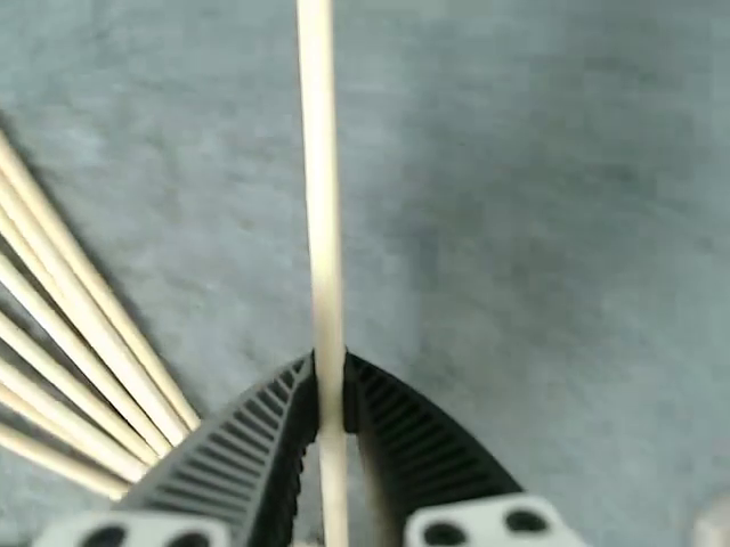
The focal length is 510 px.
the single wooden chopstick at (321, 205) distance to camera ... 10.2 centimetres
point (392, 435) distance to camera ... 9.6 centimetres
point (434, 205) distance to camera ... 17.3 centimetres
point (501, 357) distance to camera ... 19.1 centimetres
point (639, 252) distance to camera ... 18.3 centimetres
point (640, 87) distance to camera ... 16.7 centimetres
